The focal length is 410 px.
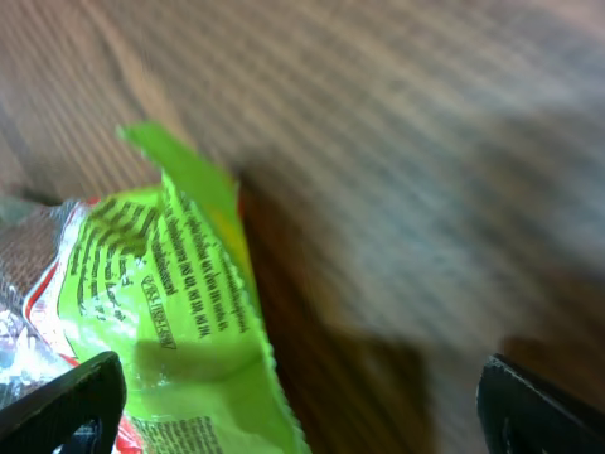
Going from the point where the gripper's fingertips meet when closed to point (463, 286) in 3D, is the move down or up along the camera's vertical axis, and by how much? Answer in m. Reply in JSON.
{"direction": "up", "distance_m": 0.018}

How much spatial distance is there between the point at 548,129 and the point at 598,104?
11 mm

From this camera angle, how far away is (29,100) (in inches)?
7.45

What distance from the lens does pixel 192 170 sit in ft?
0.376

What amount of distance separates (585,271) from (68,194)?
0.192 metres

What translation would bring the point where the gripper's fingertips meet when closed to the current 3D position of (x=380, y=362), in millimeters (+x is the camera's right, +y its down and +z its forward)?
(24, 6, 27)

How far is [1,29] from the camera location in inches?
7.75

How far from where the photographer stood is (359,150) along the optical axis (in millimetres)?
123

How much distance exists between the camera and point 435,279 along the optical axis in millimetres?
115

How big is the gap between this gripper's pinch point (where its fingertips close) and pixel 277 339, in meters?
0.042

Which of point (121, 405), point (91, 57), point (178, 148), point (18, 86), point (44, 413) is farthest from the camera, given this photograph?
point (18, 86)

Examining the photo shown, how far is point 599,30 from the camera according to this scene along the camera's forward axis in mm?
97

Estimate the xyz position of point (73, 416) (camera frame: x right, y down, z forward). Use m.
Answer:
(-0.042, 0.035, 0.075)

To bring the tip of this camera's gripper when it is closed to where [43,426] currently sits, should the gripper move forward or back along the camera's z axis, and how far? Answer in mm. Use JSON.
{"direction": "back", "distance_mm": 28}

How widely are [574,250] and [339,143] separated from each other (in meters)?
0.069

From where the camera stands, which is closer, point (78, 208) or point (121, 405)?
point (121, 405)

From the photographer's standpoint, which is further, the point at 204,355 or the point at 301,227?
the point at 301,227

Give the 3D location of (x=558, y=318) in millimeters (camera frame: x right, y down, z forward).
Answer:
(64, 23, 102)

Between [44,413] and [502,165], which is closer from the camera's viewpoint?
[44,413]

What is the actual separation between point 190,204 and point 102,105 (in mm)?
96

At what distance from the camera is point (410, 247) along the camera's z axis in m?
0.117

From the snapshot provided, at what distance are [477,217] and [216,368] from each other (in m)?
0.079

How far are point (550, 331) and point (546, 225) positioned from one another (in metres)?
0.027

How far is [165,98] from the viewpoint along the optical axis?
15.4 centimetres

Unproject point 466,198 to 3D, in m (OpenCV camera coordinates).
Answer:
(0.044, -0.008, 0.111)

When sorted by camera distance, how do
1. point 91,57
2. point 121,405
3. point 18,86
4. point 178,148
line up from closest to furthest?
1. point 121,405
2. point 178,148
3. point 91,57
4. point 18,86

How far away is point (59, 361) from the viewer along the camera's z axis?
0.130 meters
